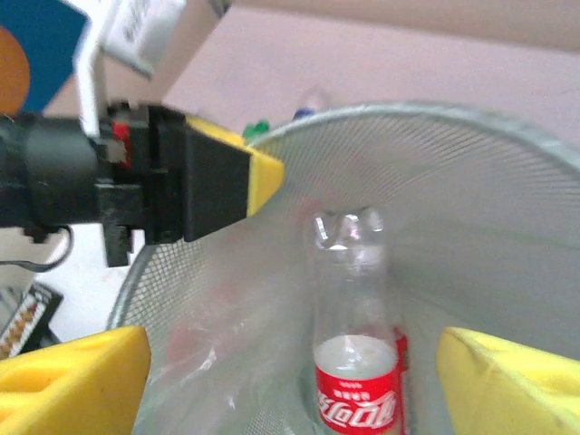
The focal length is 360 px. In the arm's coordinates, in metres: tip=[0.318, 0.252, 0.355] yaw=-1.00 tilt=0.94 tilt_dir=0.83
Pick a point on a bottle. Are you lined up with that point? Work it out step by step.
Bottle: at (355, 381)
Spot straight below the gripper: (375, 366)
Gap right in the picture ≈ -0.014 m
Gap up in the picture ≈ -0.010 m
Picture right, in the arm's axes = (cos(yaw), sin(yaw)) = (cos(-1.00), sin(-1.00)) = (0.540, -0.841)
Picture up, in the arm's axes = (-sin(yaw), cos(yaw)) = (0.841, 0.540)
Move = gap right * picture right + gap up * picture up = -0.014 * (0.540, -0.841) + (-0.010) * (0.841, 0.540) = (-0.016, 0.006) m
Target = tip + move = (0.318, 0.252) + (-0.016, 0.006) = (0.302, 0.258) m
Length of the move = sqrt((-0.016)^2 + 0.006^2) = 0.017 m
Lined up (within 0.02 m)? 0.017 < 0.02, so yes
